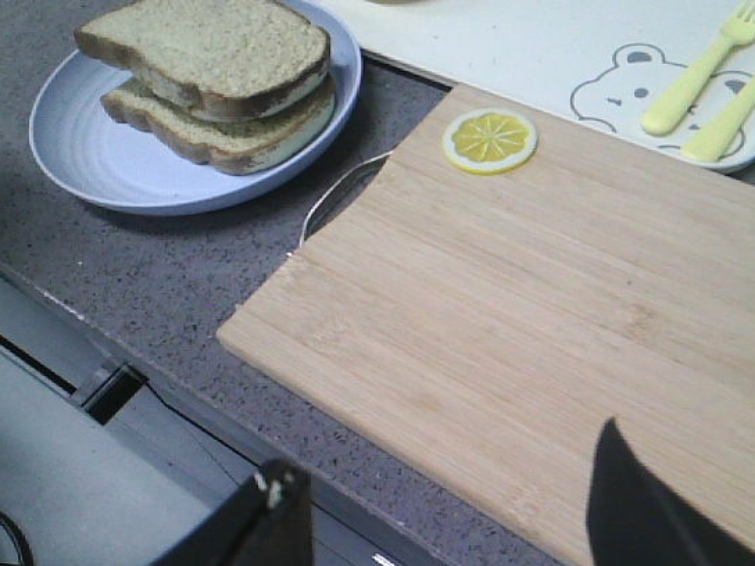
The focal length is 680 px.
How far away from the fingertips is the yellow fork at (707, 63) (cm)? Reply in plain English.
The Euclidean distance from the gripper fingertips to the yellow fork at (707, 63) is 44.3 centimetres.
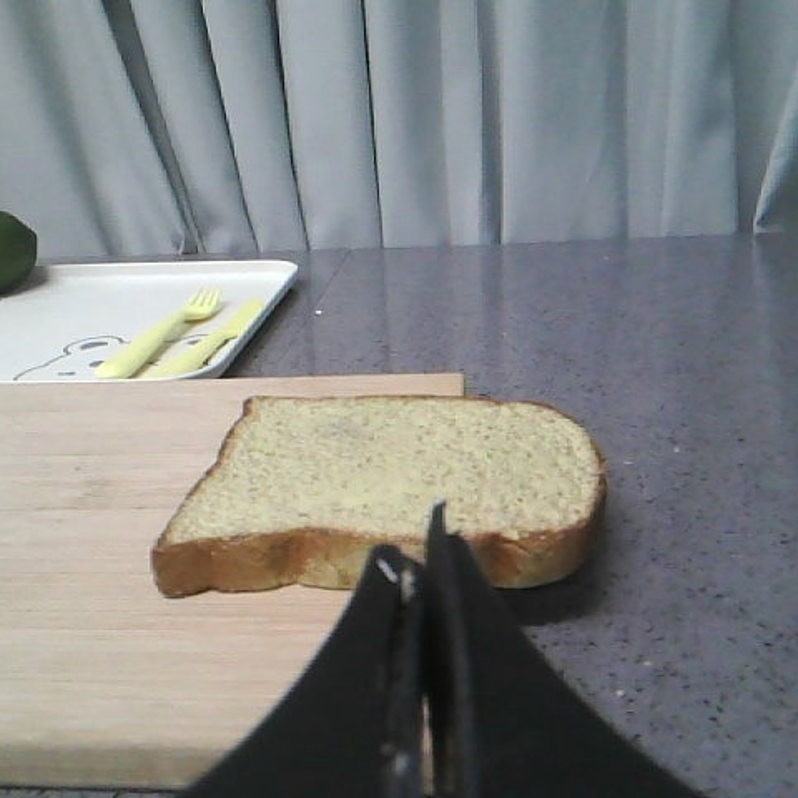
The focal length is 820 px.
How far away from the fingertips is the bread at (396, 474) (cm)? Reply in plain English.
The Euclidean distance from the gripper fingertips to the bread at (396, 474) is 16.4 centimetres.
